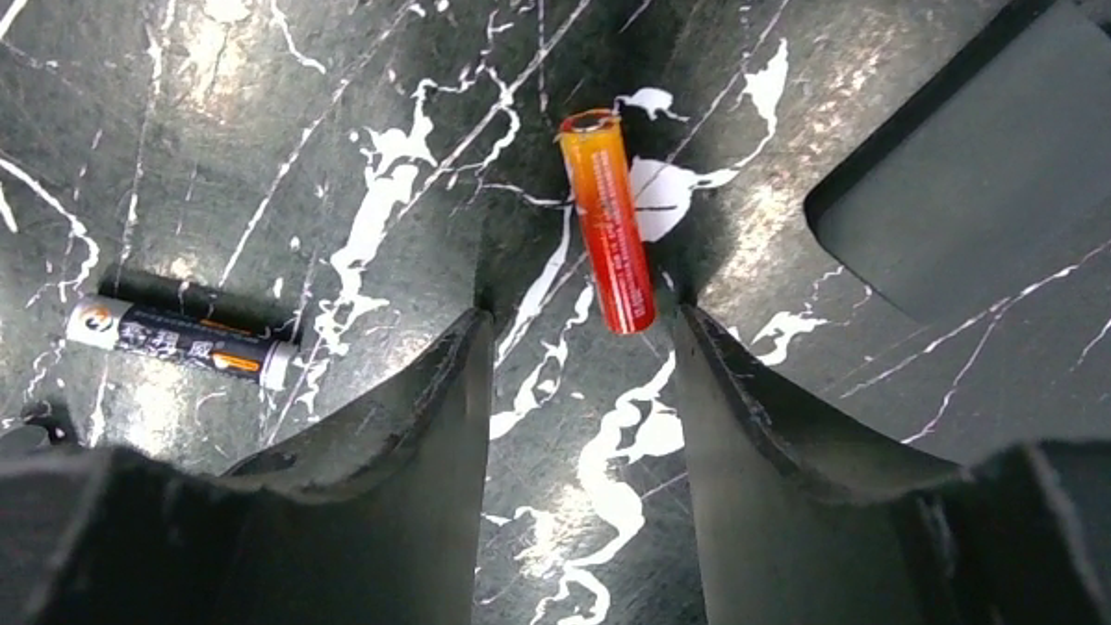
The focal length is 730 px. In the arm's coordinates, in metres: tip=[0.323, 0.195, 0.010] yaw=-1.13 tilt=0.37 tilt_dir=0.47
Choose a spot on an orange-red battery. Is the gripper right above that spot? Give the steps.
Orange-red battery: at (590, 134)
Where the gripper would land: (592, 318)
Gap right in the image ≈ 0.000 m
Gap up in the image ≈ 0.045 m
Image right, in the arm's axes = (cos(yaw), sin(yaw)) = (cos(-1.13), sin(-1.13)) = (0.427, -0.904)
Image up, in the arm's axes = (-sin(yaw), cos(yaw)) = (0.904, 0.427)
Move = gap right × image right + gap up × image up = 0.000 × (0.427, -0.904) + 0.045 × (0.904, 0.427) = (0.041, 0.019) m
Target = tip + move = (0.323, 0.195) + (0.041, 0.019) = (0.364, 0.214) m
Distance to move = √(0.041² + 0.019²) = 0.045 m
Lined up (within 0.02 m)? 0.045 ≥ 0.02, so no
